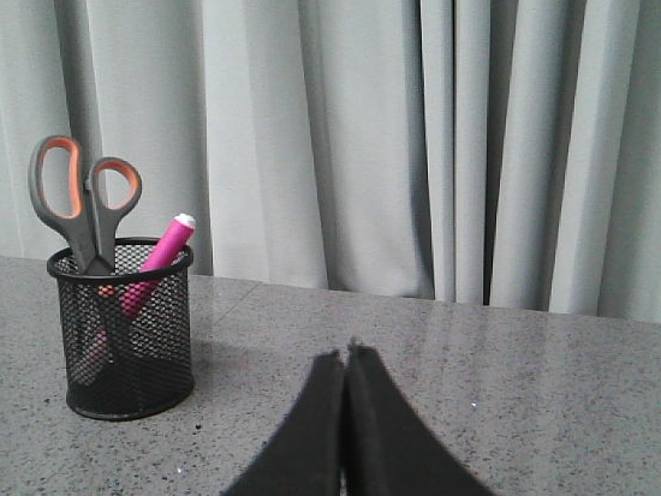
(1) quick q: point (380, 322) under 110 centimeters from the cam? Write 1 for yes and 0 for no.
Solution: 1
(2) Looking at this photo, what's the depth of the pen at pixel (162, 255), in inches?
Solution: 16.1
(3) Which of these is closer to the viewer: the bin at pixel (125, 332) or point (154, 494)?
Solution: point (154, 494)
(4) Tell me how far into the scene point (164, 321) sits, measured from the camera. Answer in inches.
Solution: 15.1
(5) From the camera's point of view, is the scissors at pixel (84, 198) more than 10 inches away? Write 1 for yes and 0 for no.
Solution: 1
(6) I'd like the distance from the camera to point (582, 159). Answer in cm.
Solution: 54.9
